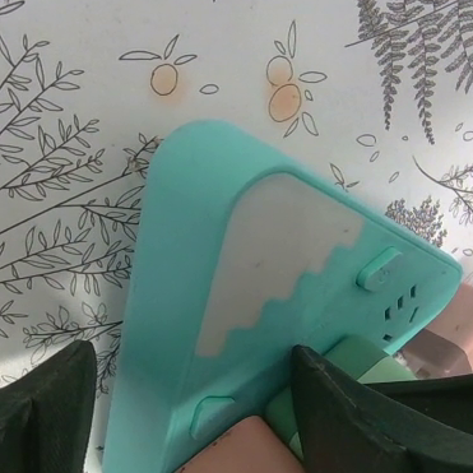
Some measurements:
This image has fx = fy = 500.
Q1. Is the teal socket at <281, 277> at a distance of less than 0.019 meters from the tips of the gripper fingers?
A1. nope

